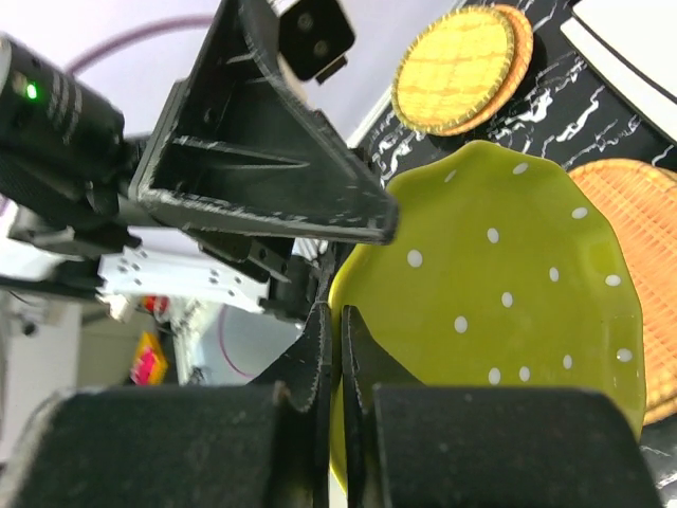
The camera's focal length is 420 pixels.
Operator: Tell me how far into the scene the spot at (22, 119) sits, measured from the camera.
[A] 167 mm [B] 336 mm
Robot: [A]
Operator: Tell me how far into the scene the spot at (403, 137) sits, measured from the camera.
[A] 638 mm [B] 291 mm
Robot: [A]
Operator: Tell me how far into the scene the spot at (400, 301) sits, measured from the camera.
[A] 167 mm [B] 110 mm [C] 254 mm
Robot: [A]
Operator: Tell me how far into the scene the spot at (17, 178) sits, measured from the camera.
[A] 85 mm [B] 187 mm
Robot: [B]
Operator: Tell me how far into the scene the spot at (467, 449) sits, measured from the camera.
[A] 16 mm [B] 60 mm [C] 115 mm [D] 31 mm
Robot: [D]
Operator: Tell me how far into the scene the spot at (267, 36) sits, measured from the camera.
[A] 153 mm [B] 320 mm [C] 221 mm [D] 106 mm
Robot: [A]
